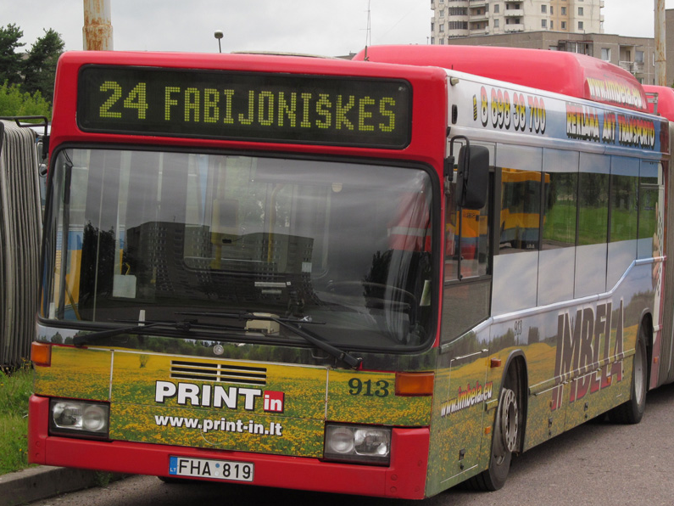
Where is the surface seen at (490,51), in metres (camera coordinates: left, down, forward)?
(-1.40, -1.84, 11.75)

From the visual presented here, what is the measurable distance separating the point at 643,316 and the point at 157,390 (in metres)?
7.21

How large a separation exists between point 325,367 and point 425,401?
1.98 feet

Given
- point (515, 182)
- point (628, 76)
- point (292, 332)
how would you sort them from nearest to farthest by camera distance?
point (292, 332) < point (515, 182) < point (628, 76)

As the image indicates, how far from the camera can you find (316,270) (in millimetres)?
7325

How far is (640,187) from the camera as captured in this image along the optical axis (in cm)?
1284

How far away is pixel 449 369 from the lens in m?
7.66

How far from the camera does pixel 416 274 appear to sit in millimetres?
7351

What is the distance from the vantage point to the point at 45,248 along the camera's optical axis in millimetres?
7748

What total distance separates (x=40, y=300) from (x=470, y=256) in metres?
2.64

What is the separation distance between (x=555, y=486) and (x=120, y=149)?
4.12m

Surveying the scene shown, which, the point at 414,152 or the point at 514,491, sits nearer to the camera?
the point at 414,152

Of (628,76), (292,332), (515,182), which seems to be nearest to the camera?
(292,332)

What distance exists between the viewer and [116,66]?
301 inches

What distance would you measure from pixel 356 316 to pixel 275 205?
79 cm

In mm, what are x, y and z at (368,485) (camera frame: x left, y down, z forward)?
(-176, 1297, 7234)

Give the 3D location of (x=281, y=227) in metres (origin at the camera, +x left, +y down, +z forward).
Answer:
(0.32, -0.14, 7.36)

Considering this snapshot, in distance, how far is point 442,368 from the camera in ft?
24.6

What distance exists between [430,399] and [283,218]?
1325mm

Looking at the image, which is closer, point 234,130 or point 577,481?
point 234,130

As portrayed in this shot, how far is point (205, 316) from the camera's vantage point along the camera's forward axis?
24.3ft

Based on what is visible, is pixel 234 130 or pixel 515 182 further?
pixel 515 182

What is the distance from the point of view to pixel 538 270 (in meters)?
9.72
